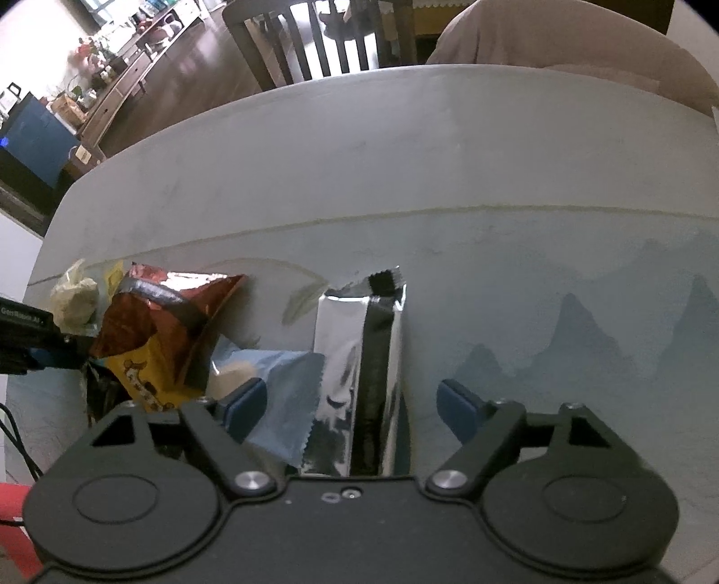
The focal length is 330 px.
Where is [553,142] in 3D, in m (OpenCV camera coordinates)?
(0.160, -0.133, 0.214)

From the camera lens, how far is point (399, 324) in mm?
179

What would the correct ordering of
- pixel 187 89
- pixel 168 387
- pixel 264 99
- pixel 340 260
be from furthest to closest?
pixel 187 89 → pixel 264 99 → pixel 340 260 → pixel 168 387

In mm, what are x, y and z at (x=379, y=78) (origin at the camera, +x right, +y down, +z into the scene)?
(21, -218, 266)

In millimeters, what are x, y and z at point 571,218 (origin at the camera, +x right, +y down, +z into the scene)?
(152, -62, 195)

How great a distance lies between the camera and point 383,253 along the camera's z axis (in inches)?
8.49

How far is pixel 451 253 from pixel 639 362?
5.93 inches

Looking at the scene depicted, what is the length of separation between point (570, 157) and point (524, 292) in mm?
130

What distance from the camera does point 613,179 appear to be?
19.5 cm

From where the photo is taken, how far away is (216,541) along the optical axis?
40 millimetres

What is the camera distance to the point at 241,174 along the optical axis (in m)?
0.266

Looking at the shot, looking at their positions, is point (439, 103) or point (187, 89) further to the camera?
point (187, 89)

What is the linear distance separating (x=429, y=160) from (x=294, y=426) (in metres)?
0.203

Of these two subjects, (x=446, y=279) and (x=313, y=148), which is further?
(x=313, y=148)

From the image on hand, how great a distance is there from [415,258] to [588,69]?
405 millimetres

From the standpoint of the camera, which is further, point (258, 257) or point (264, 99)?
point (264, 99)

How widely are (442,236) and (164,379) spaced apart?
0.199 metres

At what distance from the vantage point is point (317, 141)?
0.842ft

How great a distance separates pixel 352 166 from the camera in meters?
0.242

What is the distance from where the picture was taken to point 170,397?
0.584 ft

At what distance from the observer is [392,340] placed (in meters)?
0.175

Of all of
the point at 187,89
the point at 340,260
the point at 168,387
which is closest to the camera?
the point at 168,387

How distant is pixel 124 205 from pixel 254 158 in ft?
0.584
